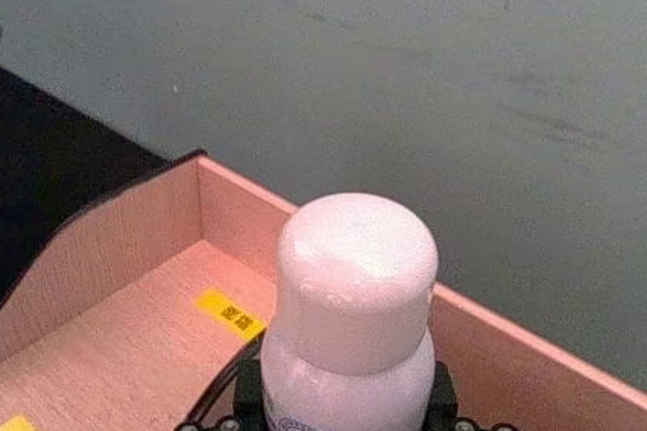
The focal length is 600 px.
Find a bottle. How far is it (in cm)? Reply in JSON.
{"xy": [347, 348], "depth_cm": 11.7}
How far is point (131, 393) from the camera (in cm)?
25.6
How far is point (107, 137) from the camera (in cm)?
59.2
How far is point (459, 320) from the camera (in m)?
0.238
